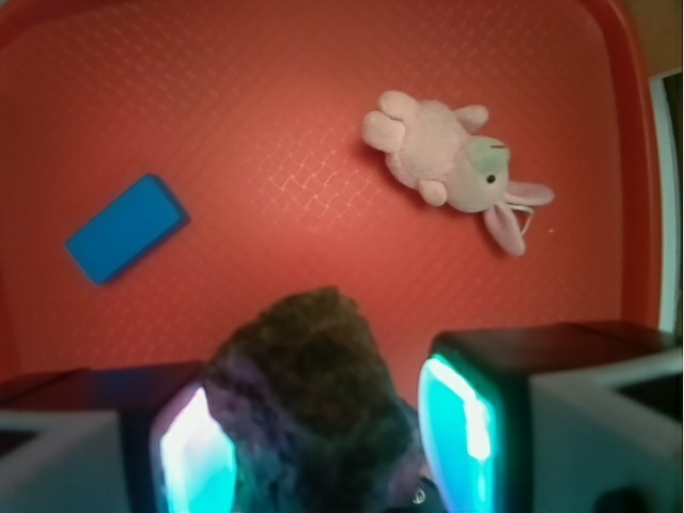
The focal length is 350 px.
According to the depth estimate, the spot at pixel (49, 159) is 188 millimetres from the camera.
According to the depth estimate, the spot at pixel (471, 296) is 206 millimetres from the camera.
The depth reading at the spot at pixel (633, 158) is 194 millimetres.
